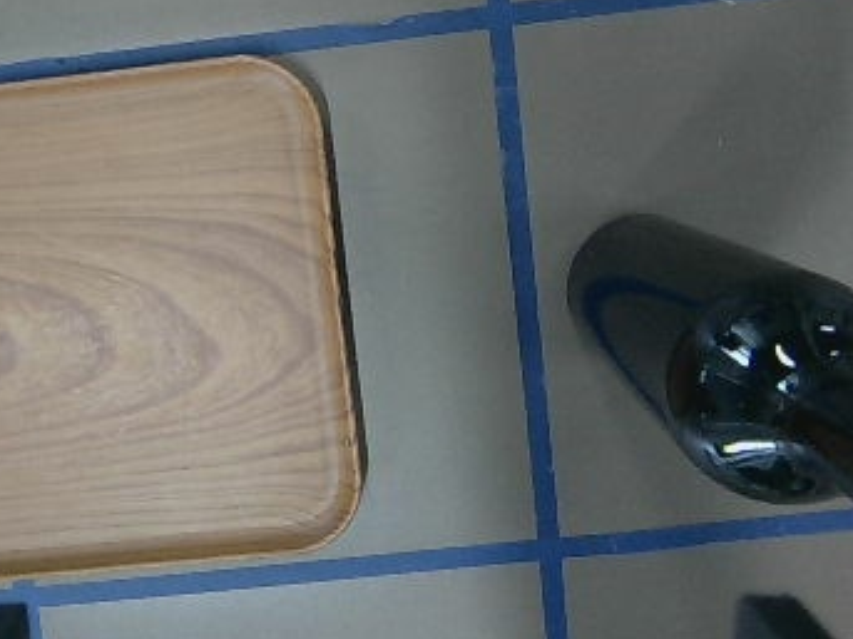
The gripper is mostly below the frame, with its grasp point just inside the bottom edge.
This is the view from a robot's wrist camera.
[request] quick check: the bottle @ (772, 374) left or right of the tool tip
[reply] right
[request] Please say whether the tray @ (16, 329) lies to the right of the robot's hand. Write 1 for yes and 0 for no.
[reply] 0
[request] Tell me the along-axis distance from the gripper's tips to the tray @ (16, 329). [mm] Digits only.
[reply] 359
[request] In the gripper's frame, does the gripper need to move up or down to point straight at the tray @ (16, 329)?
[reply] down
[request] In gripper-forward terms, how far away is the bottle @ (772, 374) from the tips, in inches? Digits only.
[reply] 7
